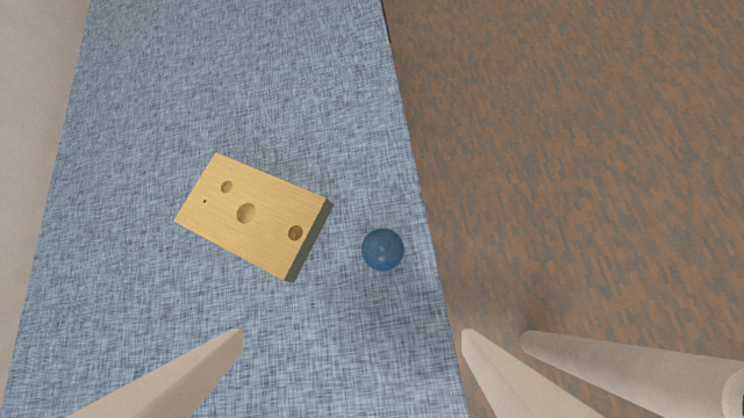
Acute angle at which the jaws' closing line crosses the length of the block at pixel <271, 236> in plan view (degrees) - 26 degrees
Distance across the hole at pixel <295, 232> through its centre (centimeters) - 2.3 centimeters
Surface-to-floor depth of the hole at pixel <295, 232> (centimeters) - 2.3 centimeters
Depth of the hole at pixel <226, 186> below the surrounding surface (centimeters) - 0.7 centimeters
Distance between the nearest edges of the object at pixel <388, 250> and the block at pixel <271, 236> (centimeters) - 7.8 centimeters
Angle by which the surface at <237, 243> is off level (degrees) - 0 degrees
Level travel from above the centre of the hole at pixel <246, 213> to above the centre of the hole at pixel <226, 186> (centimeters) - 6.1 centimeters
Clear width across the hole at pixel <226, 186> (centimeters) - 2.1 centimeters
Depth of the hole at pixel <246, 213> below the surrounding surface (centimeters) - 1.1 centimeters
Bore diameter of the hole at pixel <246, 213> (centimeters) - 3.3 centimeters
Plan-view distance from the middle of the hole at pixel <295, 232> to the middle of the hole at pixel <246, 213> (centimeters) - 8.9 centimeters
